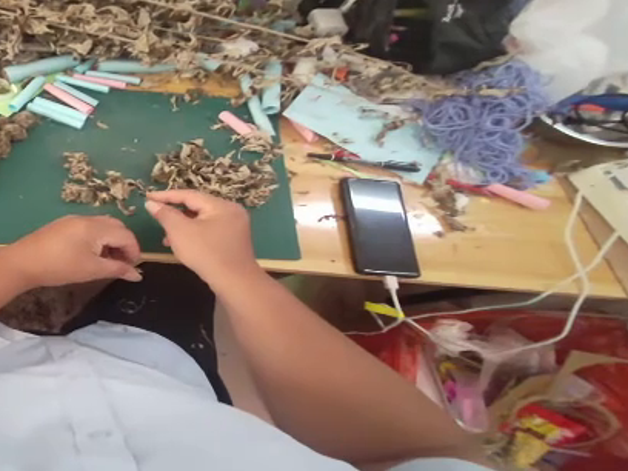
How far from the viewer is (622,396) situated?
1283 millimetres

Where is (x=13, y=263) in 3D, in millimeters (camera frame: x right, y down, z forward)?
(-239, 35, 378)

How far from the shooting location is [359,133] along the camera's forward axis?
0.746 meters

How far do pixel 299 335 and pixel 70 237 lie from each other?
0.223m

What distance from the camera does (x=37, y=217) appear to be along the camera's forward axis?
474 mm

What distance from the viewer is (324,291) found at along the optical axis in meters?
1.500

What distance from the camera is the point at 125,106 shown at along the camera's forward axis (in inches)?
23.51

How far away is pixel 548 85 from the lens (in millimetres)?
804

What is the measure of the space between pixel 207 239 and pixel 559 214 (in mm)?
553

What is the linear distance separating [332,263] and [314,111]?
0.264 m

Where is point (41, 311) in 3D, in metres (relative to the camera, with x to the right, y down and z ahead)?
(-0.587, 0.251, 1.058)

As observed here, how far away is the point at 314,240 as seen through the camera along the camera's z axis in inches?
25.99

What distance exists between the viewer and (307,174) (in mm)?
700

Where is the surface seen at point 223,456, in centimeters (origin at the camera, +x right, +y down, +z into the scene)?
(-4.2, 15.4, 27.5)

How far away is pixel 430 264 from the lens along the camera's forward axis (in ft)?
2.386
